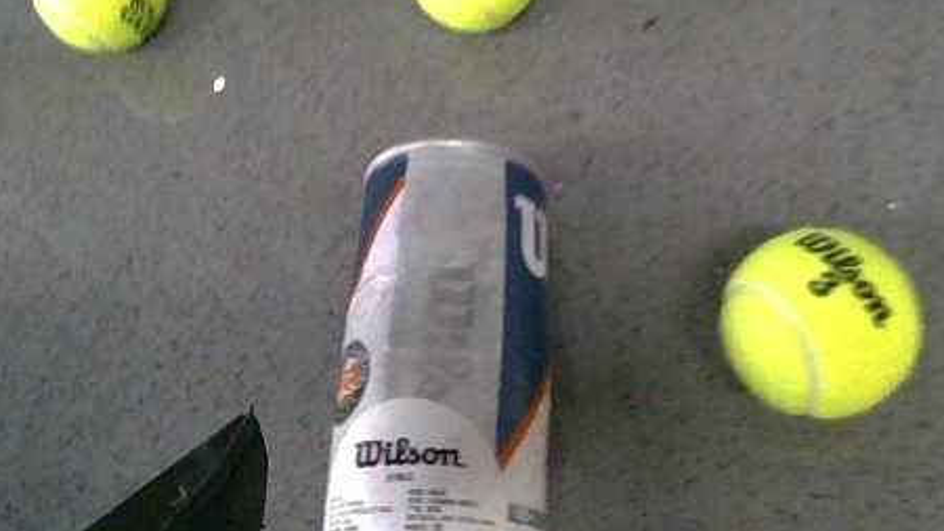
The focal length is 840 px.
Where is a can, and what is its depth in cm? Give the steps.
Pixel: (435, 439)
Edges: (331, 444), (547, 447)
Apparent span = sqrt((547 - 331)^2 + (447 - 444)^2) = 216 px
Actual span ≈ 7.1 cm
Distance = focal length * actual span / apparent span = 840 * 7.1 / 216 = 27.6 cm
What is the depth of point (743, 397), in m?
0.324
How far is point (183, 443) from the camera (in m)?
0.361
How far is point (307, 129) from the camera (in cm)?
44.4
